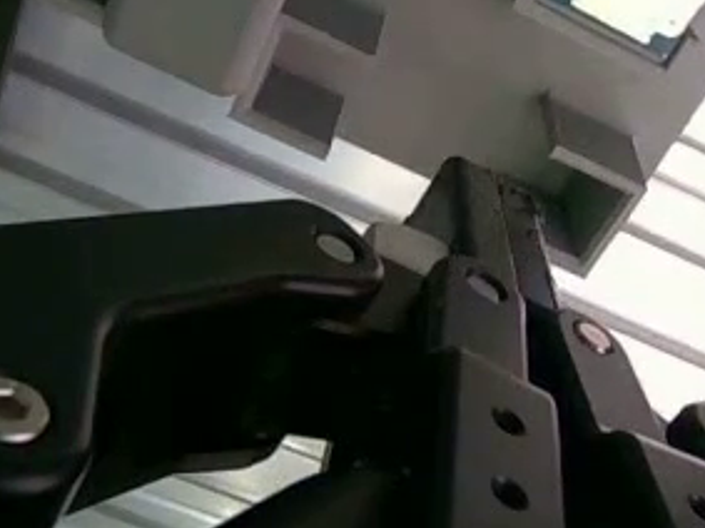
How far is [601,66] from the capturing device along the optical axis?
321 mm

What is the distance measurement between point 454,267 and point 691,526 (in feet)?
0.158

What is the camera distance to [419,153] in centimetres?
34.5

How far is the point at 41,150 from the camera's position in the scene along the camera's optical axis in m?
0.366

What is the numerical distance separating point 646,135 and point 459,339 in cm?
24.6

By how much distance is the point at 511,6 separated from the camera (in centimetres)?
31.4

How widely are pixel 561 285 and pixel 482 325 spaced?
0.267 meters

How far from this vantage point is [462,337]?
0.361 ft

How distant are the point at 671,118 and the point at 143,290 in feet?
0.898

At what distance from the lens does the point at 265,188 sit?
1.205 feet

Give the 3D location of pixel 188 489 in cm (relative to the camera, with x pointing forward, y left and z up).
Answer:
(44.8, 7.4, -10.2)

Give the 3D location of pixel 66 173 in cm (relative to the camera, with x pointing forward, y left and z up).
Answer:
(37.1, 10.5, 3.4)

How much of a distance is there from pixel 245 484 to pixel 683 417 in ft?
1.152

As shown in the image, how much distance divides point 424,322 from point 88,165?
0.910 ft

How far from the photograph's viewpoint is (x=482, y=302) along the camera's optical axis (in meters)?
0.121

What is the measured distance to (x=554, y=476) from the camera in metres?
0.088

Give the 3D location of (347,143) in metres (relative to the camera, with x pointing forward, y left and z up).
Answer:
(0.350, 0.001, 0.043)

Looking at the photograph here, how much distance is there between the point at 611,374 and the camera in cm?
11.9
